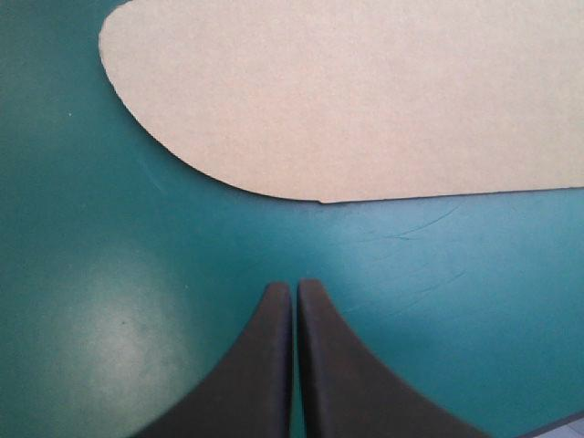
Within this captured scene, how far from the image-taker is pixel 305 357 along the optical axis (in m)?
0.093

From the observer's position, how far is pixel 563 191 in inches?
7.01

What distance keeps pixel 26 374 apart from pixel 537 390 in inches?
7.50

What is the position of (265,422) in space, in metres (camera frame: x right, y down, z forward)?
(-0.003, 0.030, 0.061)

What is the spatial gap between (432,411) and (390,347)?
116mm

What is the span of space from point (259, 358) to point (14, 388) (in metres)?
0.135

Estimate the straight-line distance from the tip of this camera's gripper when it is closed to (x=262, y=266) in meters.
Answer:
0.059

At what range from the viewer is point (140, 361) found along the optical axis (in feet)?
0.561

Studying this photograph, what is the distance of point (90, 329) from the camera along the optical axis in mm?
173

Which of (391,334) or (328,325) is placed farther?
(391,334)

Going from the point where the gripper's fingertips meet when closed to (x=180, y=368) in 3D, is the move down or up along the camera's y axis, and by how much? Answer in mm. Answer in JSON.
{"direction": "down", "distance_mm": 33}

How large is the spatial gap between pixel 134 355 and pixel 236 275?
48 millimetres

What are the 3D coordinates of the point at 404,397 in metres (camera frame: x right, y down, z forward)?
(0.017, 0.030, 0.067)

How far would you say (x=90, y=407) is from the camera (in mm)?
168

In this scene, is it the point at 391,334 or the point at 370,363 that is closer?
the point at 370,363

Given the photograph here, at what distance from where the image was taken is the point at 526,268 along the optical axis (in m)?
0.175

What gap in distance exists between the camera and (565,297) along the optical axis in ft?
0.571

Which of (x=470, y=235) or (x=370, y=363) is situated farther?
(x=470, y=235)

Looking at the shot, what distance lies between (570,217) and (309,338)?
14.0 cm

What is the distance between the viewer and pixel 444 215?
17.8 centimetres

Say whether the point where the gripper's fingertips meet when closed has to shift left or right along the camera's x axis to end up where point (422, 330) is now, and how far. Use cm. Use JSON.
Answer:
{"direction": "right", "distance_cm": 5.0}

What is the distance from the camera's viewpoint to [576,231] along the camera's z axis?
0.578 ft

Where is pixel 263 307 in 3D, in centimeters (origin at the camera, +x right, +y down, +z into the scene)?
(-0.6, 2.5, 10.0)

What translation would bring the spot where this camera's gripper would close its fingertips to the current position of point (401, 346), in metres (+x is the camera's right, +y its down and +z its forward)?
(0.042, 0.026, 0.054)

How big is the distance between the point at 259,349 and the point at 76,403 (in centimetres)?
12.2
